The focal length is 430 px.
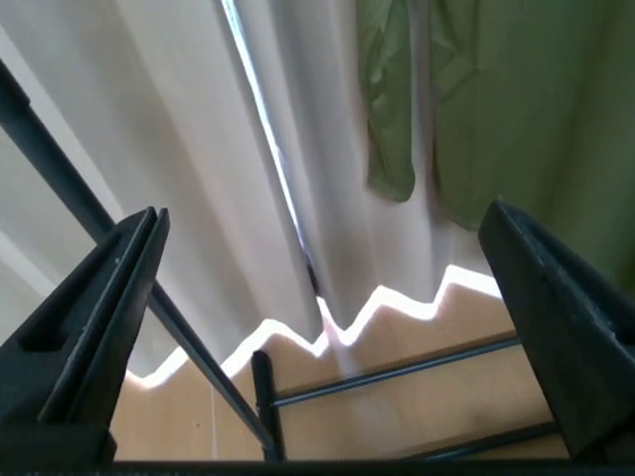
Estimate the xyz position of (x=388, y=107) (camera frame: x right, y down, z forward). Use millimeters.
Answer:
(79, -148, 496)

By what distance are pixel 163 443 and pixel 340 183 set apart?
638mm

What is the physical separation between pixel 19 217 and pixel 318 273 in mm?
475

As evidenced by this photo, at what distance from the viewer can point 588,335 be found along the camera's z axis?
111mm

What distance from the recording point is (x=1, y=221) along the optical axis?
55.9 cm

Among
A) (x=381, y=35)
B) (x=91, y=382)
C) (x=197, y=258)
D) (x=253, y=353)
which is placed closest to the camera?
(x=91, y=382)

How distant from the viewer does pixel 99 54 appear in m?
0.458

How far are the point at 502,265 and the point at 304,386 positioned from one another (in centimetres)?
78.5

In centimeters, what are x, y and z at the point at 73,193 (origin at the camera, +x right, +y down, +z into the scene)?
(-17.6, -3.2, 30.1)

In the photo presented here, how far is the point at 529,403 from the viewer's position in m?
0.794

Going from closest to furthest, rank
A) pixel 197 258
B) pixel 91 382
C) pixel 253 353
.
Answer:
pixel 91 382
pixel 197 258
pixel 253 353

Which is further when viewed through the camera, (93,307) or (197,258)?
(197,258)

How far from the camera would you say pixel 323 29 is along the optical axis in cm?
48.3

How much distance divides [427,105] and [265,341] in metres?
0.642

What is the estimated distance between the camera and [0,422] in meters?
0.078

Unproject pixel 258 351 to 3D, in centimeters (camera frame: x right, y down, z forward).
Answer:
(-13.0, 24.6, 93.7)

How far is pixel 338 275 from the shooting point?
80.5cm

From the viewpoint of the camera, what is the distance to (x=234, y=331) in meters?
0.903

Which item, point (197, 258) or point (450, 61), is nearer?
point (450, 61)

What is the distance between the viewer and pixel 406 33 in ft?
1.408

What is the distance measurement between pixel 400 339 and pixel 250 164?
1.713ft

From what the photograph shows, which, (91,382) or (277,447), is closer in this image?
(91,382)

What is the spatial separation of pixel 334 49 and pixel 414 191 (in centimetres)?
25.5
